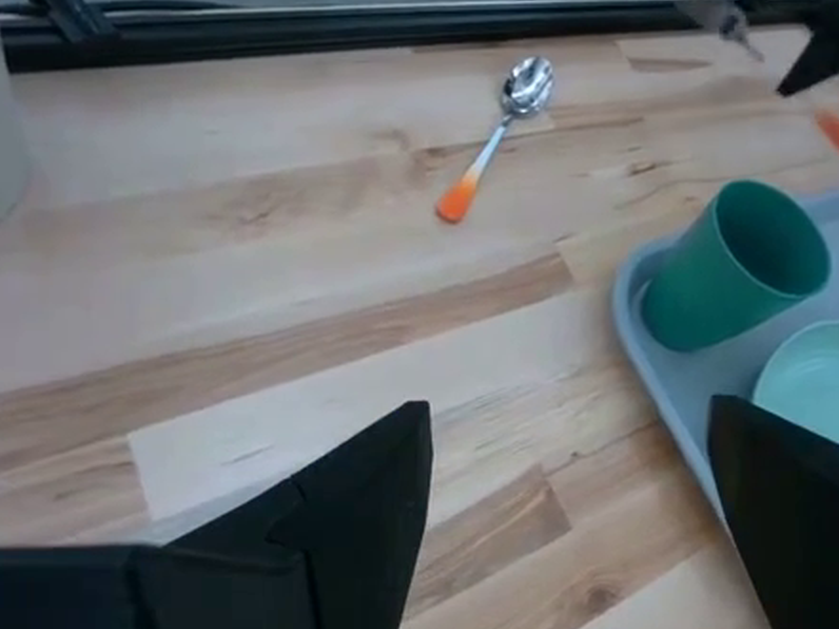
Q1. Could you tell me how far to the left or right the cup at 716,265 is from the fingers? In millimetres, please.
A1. 99 mm right

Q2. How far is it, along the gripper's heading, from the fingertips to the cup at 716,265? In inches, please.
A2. 9 in

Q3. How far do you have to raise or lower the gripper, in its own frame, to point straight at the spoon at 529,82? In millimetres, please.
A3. 64 mm up

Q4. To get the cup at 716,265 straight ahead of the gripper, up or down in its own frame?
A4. down

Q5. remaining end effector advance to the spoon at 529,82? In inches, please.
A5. 16 in

